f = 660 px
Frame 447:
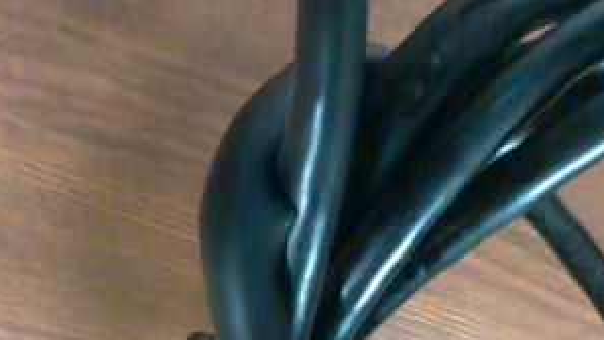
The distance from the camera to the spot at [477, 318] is 0.29 m.
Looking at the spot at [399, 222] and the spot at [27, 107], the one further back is the spot at [27, 107].
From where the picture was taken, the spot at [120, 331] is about 0.22 m away.
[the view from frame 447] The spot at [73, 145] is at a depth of 0.21 m.
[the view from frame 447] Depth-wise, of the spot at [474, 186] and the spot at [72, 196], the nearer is the spot at [474, 186].
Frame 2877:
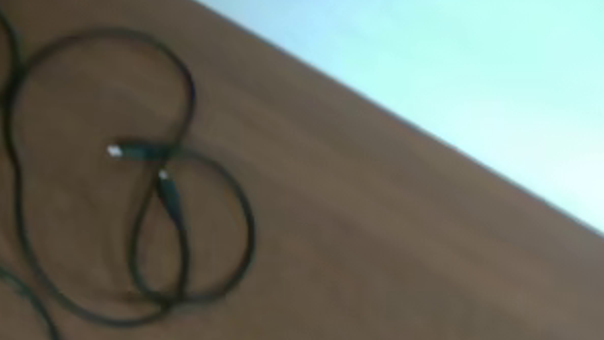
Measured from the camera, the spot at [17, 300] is 0.49 m away.
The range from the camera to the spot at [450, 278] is 0.63 m.
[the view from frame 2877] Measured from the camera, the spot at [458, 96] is 0.66 m away.
